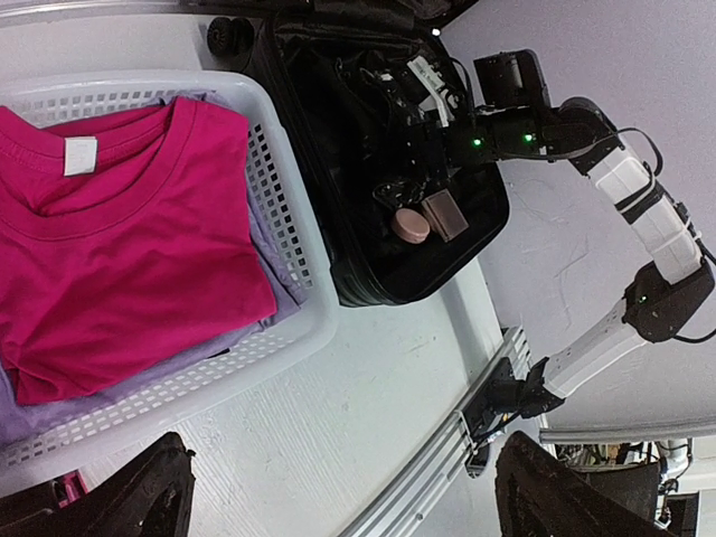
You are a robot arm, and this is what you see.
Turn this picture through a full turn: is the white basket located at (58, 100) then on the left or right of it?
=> left
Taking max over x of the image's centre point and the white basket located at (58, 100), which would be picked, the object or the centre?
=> the centre
